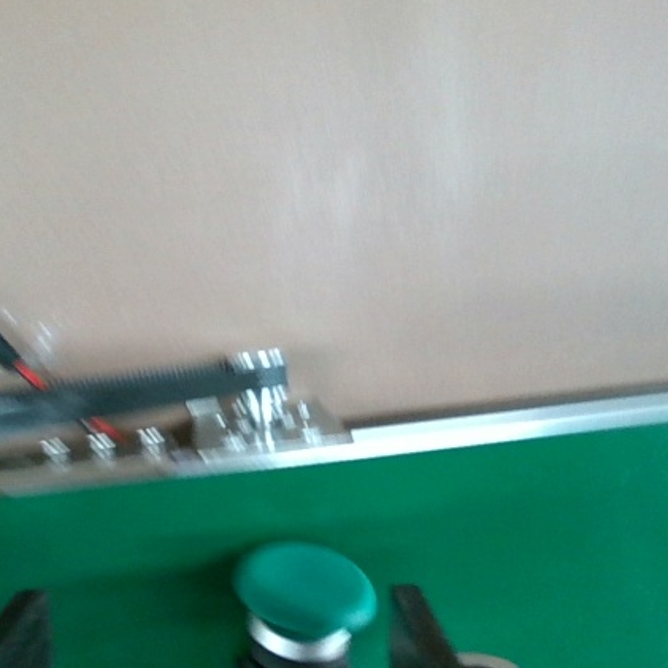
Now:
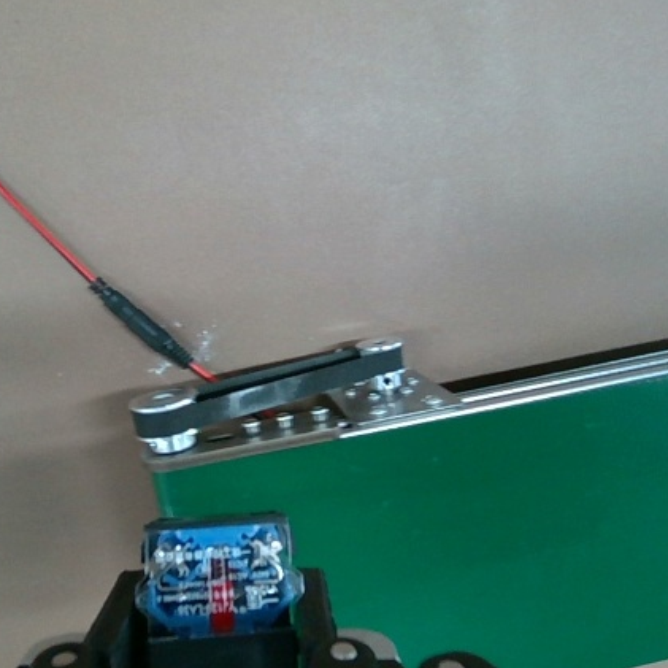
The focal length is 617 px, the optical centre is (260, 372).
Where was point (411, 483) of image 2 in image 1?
[272, 546]
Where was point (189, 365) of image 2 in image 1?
[14, 366]
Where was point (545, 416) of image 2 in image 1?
[462, 468]
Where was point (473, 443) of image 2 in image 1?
[361, 498]
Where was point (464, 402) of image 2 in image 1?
[355, 442]
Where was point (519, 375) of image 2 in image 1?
[451, 415]
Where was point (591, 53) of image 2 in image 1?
[554, 18]
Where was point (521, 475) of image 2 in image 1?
[426, 546]
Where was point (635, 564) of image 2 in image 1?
out of view
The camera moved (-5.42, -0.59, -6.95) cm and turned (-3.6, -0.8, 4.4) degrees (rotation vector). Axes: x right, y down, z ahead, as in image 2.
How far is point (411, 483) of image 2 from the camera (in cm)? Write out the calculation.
Match in image 1: (272, 546)
Lens distortion: small
Without the rotation = (272, 546) rotated by (3.6, 0.8, -4.4) degrees = (292, 503)
Disparity in x = 292 − 411 = -119 px
Pixels from centre = 292 − 260 = 32 px
Depth = (focal length × move right − pixels from centre × move ahead) / disparity = (617 × (-5.42) − 32 × (-6.95)) / (-119) = (-3344.14 − (-222.4)) / (-119) = -3121.74 / (-119) = 26.2 cm
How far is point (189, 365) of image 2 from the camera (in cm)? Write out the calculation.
Match in image 1: (14, 366)
Lens distortion: small
Without the rotation = (14, 366) rotated by (3.6, 0.8, -4.4) degrees = (22, 346)
Disparity in x = 22 − 189 = -167 px
Pixels from centre = 22 − 260 = -238 px
Depth = (focal length × move right − pixels from centre × move ahead) / disparity = (617 × (-5.42) − (-238) × (-6.95)) / (-167) = (-3344.14 − 1654.1) / (-167) = -4998.24 / (-167) = 29.9 cm
